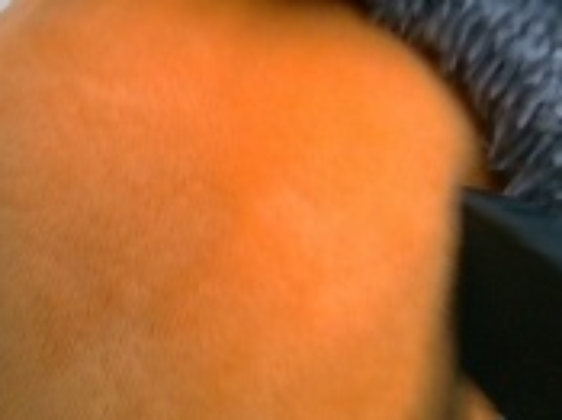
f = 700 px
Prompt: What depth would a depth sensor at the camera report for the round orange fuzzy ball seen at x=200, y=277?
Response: 7.6 centimeters

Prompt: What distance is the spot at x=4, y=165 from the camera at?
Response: 7.9 centimeters

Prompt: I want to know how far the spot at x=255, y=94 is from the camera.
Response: 9.4 centimeters

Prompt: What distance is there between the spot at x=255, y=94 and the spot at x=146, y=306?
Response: 3.3 centimeters

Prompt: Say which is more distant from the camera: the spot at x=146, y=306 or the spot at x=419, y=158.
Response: The spot at x=419, y=158

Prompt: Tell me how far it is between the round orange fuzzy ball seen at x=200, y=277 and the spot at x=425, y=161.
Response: 3.9 centimeters

